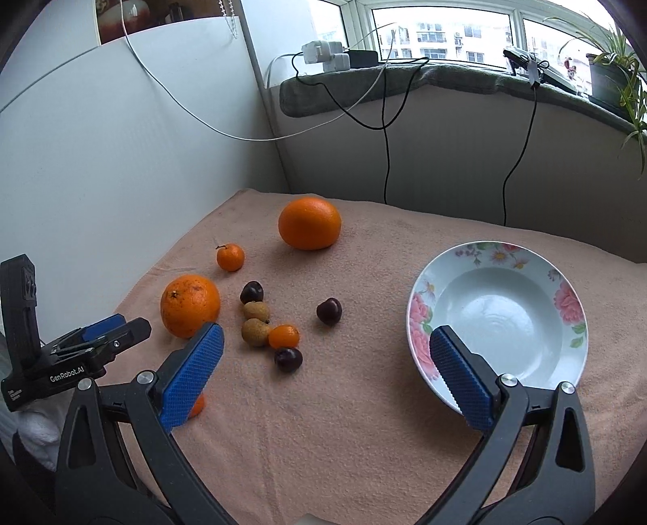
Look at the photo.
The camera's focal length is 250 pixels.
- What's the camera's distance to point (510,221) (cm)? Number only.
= 37.0
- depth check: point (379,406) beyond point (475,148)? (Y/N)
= N
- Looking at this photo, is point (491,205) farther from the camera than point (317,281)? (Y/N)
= Y
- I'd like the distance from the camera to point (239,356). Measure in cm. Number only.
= 21.2
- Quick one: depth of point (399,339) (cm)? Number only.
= 20.0
